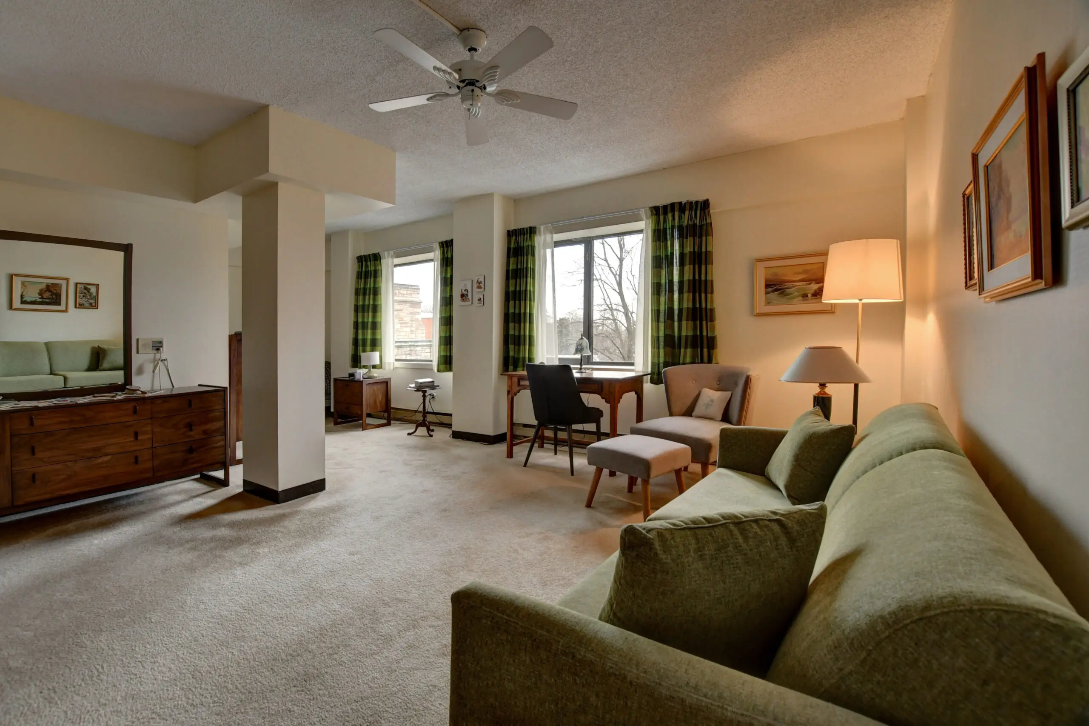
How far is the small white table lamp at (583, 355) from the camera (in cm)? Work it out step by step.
Opposite edges: (580, 334), (585, 370)
Physical span ≈ 34.7 cm
Apparent span = √((585 - 580)² + (370 - 334)²) = 36 px
Focal length ≈ 500 px
Distance = focal length · physical span / apparent span = 500 · 34.7 / 36 = 481.9 cm
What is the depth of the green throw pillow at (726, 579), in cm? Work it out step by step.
Opposite edges: (609, 589), (807, 589)
Physical span ≈ 33.7 cm
Apparent span = 807 - 609 = 198 px
Distance = focal length · physical span / apparent span = 500 · 33.7 / 198 = 85.1 cm
